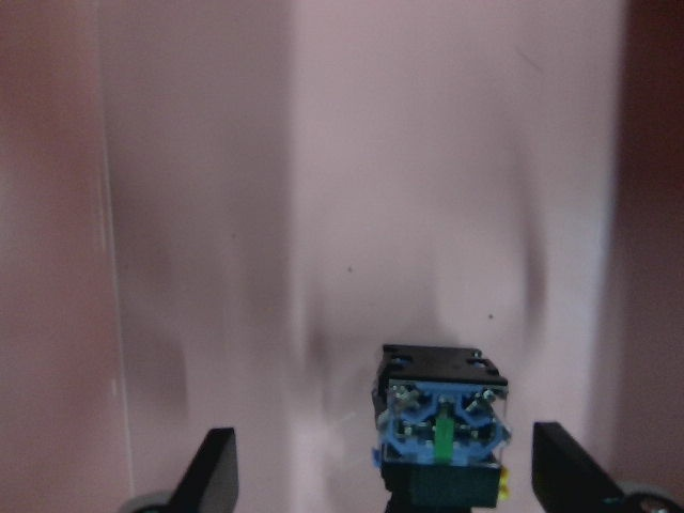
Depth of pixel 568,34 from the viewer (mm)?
Approx. 143 mm.

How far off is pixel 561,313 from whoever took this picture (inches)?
Approx. 6.2 in.

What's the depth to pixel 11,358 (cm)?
Approx. 11.5 cm.

